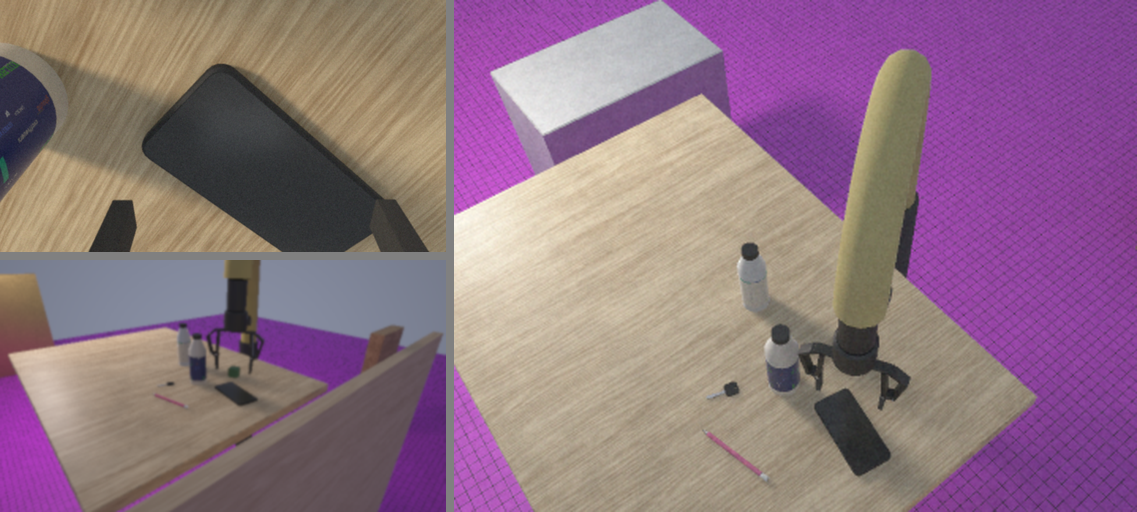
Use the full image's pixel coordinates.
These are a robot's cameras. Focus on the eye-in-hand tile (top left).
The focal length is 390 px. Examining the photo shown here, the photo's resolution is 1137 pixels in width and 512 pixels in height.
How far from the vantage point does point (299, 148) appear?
0.20 metres

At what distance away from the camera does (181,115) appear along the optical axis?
0.19 metres

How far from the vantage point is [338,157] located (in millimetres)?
213

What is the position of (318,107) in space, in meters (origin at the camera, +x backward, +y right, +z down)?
(-0.198, 0.049, -0.009)

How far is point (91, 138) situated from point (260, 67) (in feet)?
0.33

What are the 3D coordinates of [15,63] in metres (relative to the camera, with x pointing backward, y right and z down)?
(-0.174, -0.093, -0.028)

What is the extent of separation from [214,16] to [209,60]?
0.84 inches

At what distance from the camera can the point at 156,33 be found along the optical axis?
18.2cm

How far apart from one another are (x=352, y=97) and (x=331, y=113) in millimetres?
13

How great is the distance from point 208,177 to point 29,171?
103mm

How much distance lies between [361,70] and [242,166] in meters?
0.08

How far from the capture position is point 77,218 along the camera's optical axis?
24.1cm

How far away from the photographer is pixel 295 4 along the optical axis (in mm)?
172

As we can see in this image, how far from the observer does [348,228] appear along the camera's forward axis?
228mm

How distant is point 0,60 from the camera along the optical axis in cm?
17.1

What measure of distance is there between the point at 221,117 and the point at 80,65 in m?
0.07

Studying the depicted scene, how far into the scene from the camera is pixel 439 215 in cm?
23.1

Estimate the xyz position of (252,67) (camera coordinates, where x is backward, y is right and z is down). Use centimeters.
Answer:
(-18.8, 1.5, -2.9)
